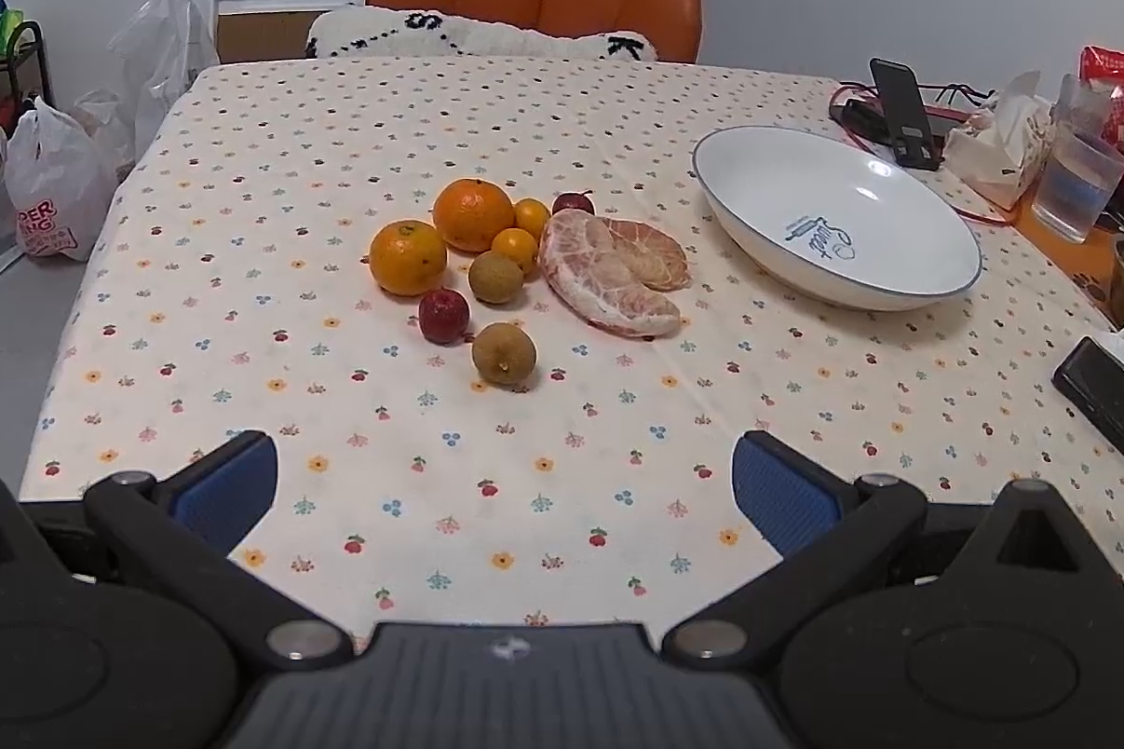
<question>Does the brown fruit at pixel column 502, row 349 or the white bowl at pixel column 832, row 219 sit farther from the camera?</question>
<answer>The white bowl.</answer>
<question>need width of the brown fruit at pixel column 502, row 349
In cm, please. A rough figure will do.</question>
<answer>Looks like 3 cm.</answer>
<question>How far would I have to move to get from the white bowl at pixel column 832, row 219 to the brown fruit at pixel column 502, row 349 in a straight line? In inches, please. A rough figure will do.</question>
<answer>The distance is about 12 in.</answer>
